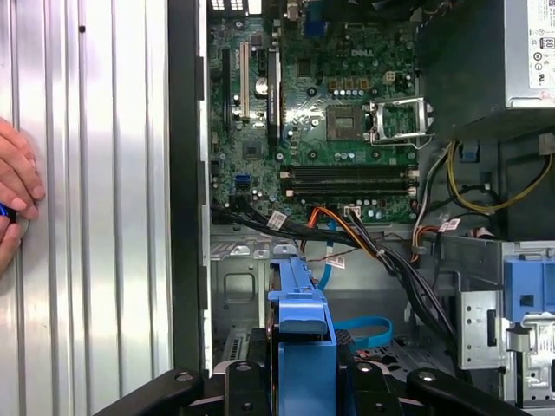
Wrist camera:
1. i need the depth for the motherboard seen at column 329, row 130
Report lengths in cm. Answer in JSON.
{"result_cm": 40.5}
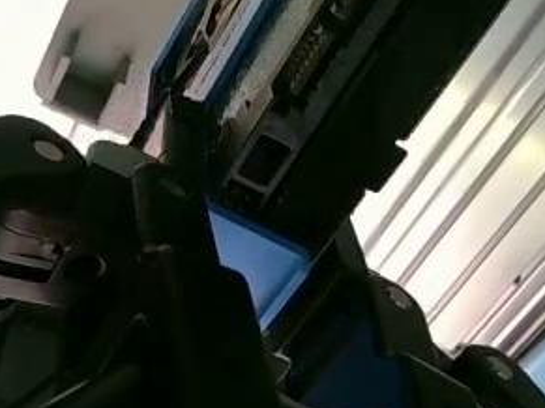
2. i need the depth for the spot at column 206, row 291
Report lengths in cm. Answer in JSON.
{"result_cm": 9.4}
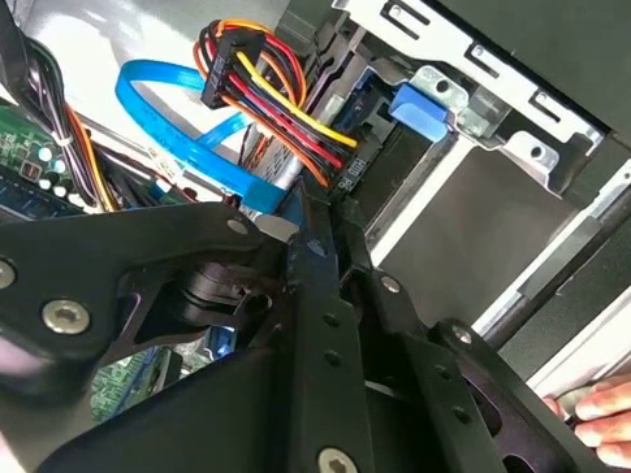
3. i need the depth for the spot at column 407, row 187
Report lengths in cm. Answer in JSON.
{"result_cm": 16.6}
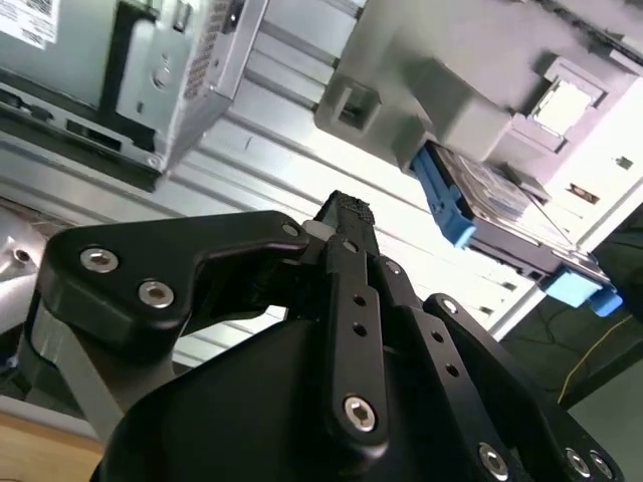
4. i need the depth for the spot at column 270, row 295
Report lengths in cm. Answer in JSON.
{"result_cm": 11.2}
